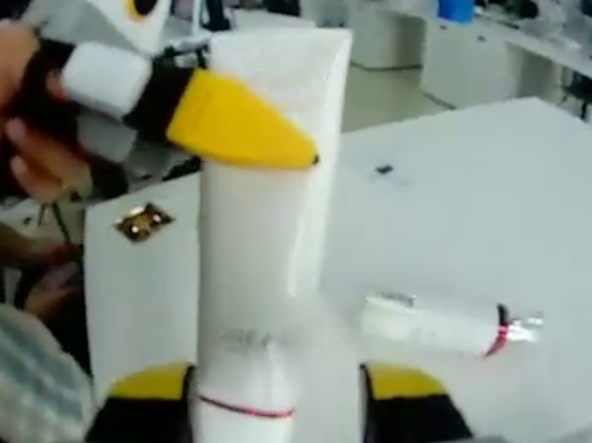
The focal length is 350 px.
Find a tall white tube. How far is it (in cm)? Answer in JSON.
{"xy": [264, 219], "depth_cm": 11.6}
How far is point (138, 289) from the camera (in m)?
0.324
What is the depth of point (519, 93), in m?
2.126
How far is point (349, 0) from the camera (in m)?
3.169
